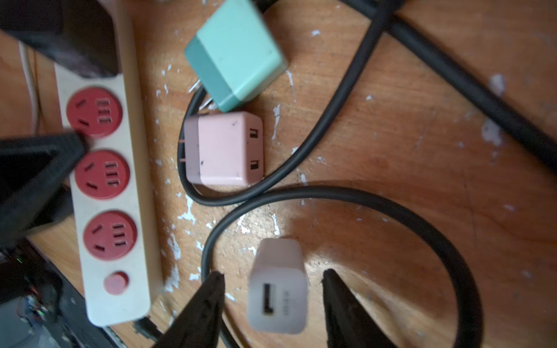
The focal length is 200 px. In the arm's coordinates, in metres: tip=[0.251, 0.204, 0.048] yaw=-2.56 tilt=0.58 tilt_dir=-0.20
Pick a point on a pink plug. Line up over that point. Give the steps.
Pink plug: at (222, 149)
Spot straight below the gripper: (274, 281)
Gap right in the image ≈ -0.036 m
Gap up in the image ≈ 0.061 m
Image right, in the arm's axes = (cos(yaw), sin(yaw)) = (cos(-2.56), sin(-2.56)) = (-0.836, -0.549)
Image up, in the arm's axes = (-sin(yaw), cos(yaw)) = (0.549, -0.836)
Move = gap right × image right + gap up × image up = -0.036 × (-0.836, -0.549) + 0.061 × (0.549, -0.836) = (0.064, -0.031) m
New position = tip + move = (0.251, 0.204) + (0.064, -0.031) = (0.315, 0.173) m
Length of the move = √(0.064² + (-0.031)²) = 0.071 m
Lined up before the move (within 0.02 m)? 0.071 ≥ 0.02, so no
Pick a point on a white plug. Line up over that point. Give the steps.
White plug: at (277, 286)
Spot straight below the gripper: (274, 281)
Gap right in the image ≈ 0.006 m
Gap up in the image ≈ 0.005 m (measured in the arm's xy plane; from this camera angle, the point appears below the landing spot)
Image right, in the arm's axes = (cos(yaw), sin(yaw)) = (cos(-2.56), sin(-2.56)) = (-0.836, -0.549)
Image up, in the arm's axes = (-sin(yaw), cos(yaw)) = (0.549, -0.836)
Move = gap right × image right + gap up × image up = 0.006 × (-0.836, -0.549) + 0.005 × (0.549, -0.836) = (-0.002, -0.007) m
New position = tip + move = (0.251, 0.204) + (-0.002, -0.007) = (0.249, 0.197) m
Length of the move = √((-0.002)² + (-0.007)²) = 0.007 m
Lined up before the move (within 0.02 m)? 0.007 < 0.02, so yes
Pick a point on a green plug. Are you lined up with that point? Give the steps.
Green plug: at (235, 54)
Spot straight below the gripper: (274, 281)
Gap right in the image ≈ -0.025 m
Gap up in the image ≈ 0.106 m
Image right, in the arm's axes = (cos(yaw), sin(yaw)) = (cos(-2.56), sin(-2.56)) = (-0.836, -0.549)
Image up, in the arm's axes = (-sin(yaw), cos(yaw)) = (0.549, -0.836)
Move = gap right × image right + gap up × image up = -0.025 × (-0.836, -0.549) + 0.106 × (0.549, -0.836) = (0.079, -0.075) m
New position = tip + move = (0.251, 0.204) + (0.079, -0.075) = (0.330, 0.129) m
Length of the move = √(0.079² + (-0.075)²) = 0.109 m
Lined up (within 0.02 m)? 0.109 ≥ 0.02, so no
